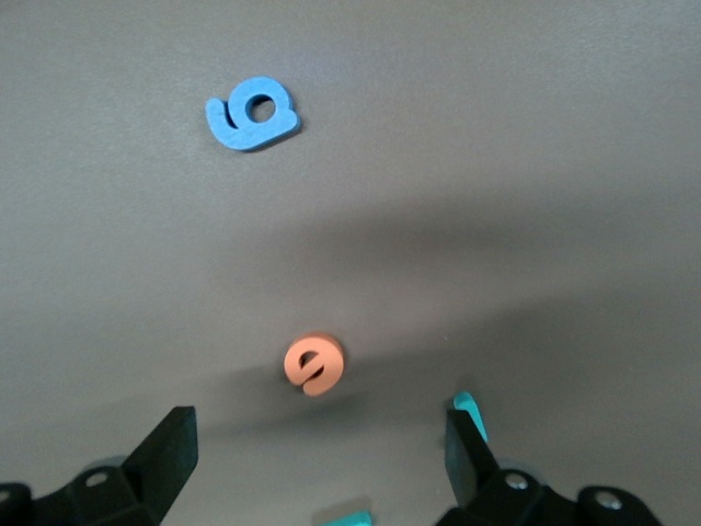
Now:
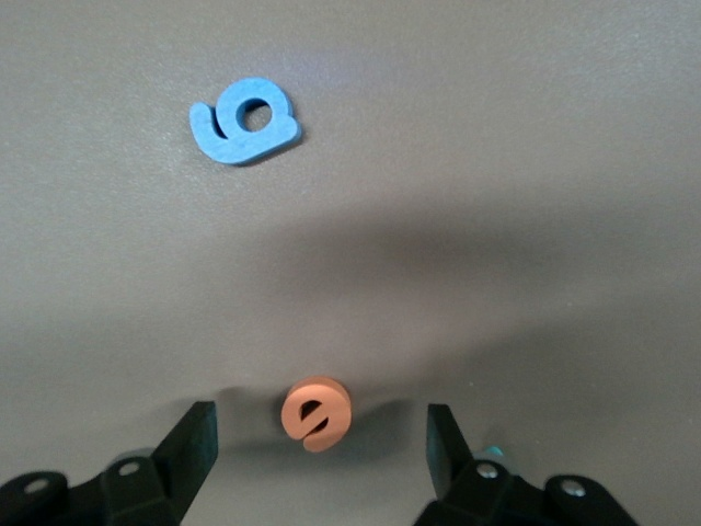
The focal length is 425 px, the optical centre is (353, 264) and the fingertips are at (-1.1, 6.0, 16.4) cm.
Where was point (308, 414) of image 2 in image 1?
[307, 363]
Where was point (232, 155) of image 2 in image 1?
[242, 142]
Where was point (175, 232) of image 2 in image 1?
[193, 209]
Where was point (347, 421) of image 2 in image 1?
[340, 369]
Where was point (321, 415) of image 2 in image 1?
[318, 364]
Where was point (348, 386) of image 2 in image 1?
[343, 342]
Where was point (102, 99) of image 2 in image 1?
[130, 94]
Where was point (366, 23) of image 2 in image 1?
[354, 29]
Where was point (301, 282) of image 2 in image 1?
[302, 254]
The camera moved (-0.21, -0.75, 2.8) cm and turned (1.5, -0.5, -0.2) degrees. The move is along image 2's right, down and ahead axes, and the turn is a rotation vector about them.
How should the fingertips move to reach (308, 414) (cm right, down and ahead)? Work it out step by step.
Match in image 1: (307, 363)
Lens distortion: small
Without the rotation = (307, 363) rotated by (-1.5, 0.5, 0.2) degrees = (310, 375)
Parallax in y = 375 − 414 = -39 px
Pixels from centre = 375 − 264 = 111 px
Depth = (focal length × move down − pixels from centre × move ahead) / parallax = (425 × (-0.75) − 111 × 2.8) / (-39) = (-318.75 − 310.8) / (-39) = -629.55 / (-39) = 16.1 cm
Right of the camera = (x − centre x) × depth / focal length = (308 − 353) × 16.1 / 425 = -1.7 cm
Down from the camera = (y − centre y) × depth / focal length = (414 − 264) × 16.1 / 425 = 5.7 cm
From the fingertips = (right, down, depth) − fingertips = (-1.7, 5.7, 16.1) − (-1.1, 6.0, 16.4) = (-0.6, -0.3, -0.3) cm
Would closing now pinch that exact spot? yes
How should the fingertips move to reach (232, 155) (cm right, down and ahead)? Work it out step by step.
Match in image 1: (242, 142)
Lens distortion: small
Without the rotation = (242, 142) rotated by (-1.5, 0.5, 0.2) degrees = (247, 154)
Parallax in x = 247 − 232 = 15 px
Pixels from centre = 247 − 353 = -106 px
Depth = (focal length × move right − pixels from centre × move ahead) / parallax = (425 × (-0.21) − (-106) × 2.8) / 15 = (-89.25 − (-296.8)) / 15 = 207.55 / 15 = 13.8 cm
Right of the camera = (x − centre x) × depth / focal length = (232 − 353) × 13.8 / 425 = -3.9 cm
Down from the camera = (y − centre y) × depth / focal length = (155 − 264) × 13.8 / 425 = -3.5 cm
From the fingertips = (right, down, depth) − fingertips = (-3.9, -3.5, 13.8) − (-1.1, 6.0, 16.4) = (-2.8, -9.5, -2.6) cm
Would closing now pinch that exact spot? no
